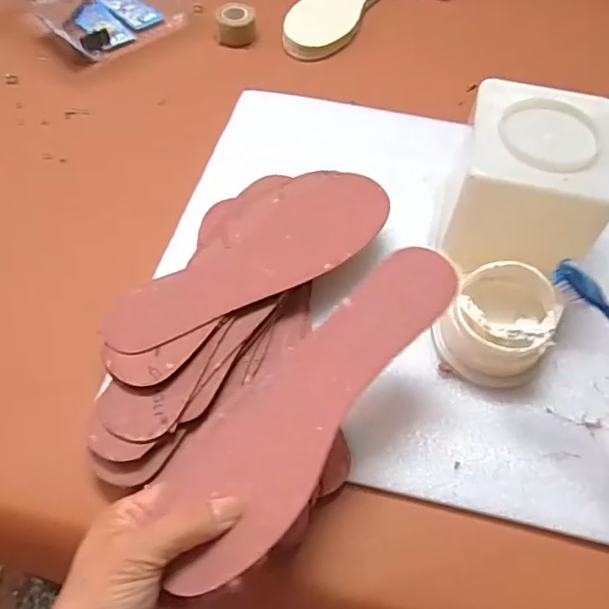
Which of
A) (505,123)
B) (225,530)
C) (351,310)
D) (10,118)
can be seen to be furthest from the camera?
(10,118)

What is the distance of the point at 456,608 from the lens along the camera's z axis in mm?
352

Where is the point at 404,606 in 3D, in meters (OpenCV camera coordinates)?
(0.064, 0.194, 0.355)

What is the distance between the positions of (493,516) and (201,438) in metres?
0.191

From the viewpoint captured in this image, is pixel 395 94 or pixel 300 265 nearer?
pixel 300 265

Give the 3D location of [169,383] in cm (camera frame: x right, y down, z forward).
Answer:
(-8.7, 5.1, 36.0)

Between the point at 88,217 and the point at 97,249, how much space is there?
32 mm

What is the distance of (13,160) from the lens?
0.533 meters

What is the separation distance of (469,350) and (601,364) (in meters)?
0.108

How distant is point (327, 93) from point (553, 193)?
313mm

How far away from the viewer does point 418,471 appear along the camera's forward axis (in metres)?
0.365

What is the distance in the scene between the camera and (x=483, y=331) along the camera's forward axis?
385mm

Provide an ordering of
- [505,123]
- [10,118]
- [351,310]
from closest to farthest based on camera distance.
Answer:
[351,310] → [505,123] → [10,118]

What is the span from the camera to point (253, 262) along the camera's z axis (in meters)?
0.411

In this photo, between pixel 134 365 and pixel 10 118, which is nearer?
pixel 134 365

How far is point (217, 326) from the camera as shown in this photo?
383 millimetres

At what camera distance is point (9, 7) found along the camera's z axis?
66.2 centimetres

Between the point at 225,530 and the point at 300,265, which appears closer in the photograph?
the point at 225,530

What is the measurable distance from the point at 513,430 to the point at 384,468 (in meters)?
0.096

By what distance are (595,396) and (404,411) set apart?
0.139 meters

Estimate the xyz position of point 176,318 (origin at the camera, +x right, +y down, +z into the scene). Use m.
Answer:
(-0.087, 0.010, 0.381)

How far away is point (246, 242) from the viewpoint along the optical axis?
1.389ft

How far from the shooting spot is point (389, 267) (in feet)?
1.165
